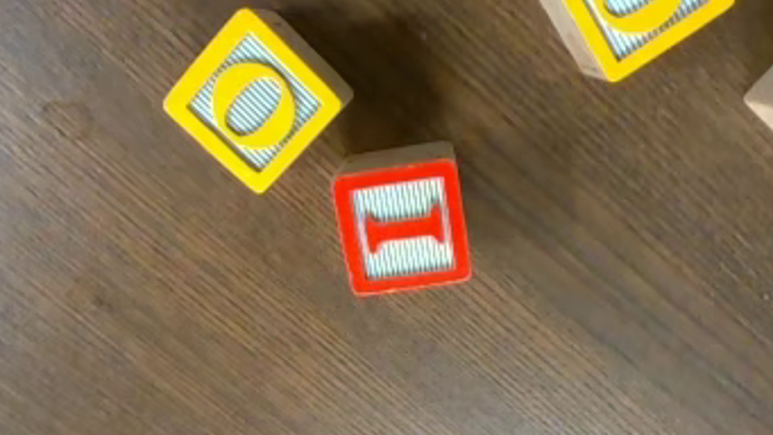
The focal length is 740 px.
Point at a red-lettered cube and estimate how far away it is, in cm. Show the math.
Position in the image: (397, 184)
Opposite edges: (341, 229), (460, 210)
Span in the image = √((460 - 341)² + (229 - 210)²) = 121 px
Actual span ≈ 2.8 cm
Distance from the camera = focal length × actual span / span in the image = 740 × 2.8 / 121 = 17.1 cm
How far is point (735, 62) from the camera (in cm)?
18.6
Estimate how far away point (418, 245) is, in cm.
17.6
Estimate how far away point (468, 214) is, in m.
0.204
